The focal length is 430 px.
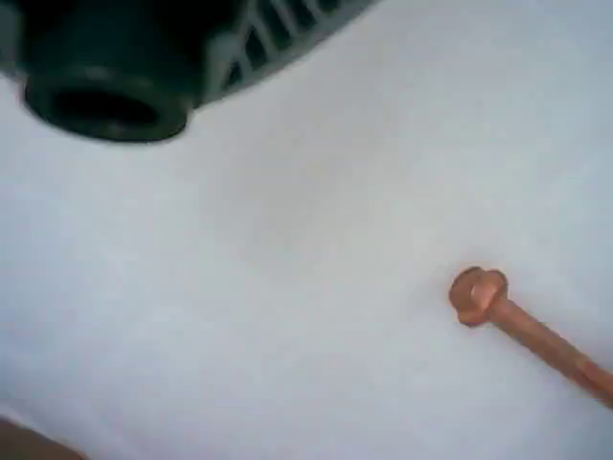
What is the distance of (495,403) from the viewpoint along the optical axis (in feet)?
0.883

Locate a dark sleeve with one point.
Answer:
(105, 91)

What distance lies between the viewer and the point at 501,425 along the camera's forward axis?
26.5cm

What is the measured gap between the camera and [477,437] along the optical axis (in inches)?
10.22

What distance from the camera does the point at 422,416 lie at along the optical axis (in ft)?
0.853

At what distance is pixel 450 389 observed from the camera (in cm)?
26.9

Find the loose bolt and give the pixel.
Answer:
[523,320]

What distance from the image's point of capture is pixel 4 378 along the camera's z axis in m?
0.240
